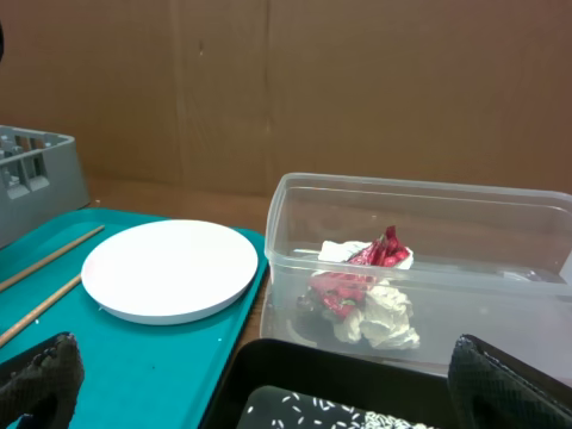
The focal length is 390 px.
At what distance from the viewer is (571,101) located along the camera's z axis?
1.667 feet

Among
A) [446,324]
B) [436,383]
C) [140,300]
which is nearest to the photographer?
[436,383]

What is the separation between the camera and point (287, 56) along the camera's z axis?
21.51 inches

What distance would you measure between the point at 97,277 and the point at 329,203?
264 millimetres

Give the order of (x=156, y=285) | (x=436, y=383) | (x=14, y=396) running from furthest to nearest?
(x=156, y=285) → (x=436, y=383) → (x=14, y=396)

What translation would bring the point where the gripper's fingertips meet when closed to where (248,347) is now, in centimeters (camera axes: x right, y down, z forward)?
(-2.3, 6.5, 19.2)

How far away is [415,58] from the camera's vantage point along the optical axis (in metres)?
0.519

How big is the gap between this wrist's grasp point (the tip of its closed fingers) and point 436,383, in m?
0.224

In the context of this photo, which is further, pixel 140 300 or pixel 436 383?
pixel 140 300

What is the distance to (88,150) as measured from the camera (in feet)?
2.231

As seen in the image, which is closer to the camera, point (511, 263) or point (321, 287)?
point (321, 287)

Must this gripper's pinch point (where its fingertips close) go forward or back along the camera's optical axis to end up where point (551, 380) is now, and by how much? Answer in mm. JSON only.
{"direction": "back", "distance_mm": 22}

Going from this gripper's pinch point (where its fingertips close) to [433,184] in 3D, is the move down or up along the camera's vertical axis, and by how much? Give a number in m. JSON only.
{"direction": "up", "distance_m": 0.068}

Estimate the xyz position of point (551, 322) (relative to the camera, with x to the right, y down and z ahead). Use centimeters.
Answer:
(19.5, 7.9, 29.4)

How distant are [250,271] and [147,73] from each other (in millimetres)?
383

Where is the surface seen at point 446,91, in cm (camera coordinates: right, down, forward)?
(21.4, -16.6, 53.0)

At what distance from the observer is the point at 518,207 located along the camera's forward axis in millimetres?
432

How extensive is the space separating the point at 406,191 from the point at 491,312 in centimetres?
17.6

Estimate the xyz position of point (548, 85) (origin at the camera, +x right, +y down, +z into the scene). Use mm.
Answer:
(332, -164, 505)

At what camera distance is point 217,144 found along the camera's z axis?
625 millimetres

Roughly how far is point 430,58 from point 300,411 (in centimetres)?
45.6

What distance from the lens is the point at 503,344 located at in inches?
12.11

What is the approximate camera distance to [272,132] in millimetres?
600

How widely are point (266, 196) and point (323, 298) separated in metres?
0.361

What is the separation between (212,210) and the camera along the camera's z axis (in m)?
0.591

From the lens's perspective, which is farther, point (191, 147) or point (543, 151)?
point (191, 147)

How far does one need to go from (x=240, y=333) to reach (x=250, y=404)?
0.239 ft
